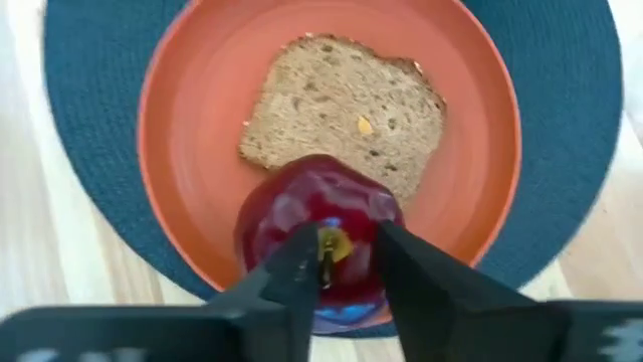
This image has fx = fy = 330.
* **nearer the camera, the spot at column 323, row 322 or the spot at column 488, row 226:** the spot at column 323, row 322
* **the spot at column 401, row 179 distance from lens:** 18.4 centimetres
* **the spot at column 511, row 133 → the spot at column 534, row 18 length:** 10.1 centimetres
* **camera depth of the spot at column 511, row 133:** 18.5 centimetres
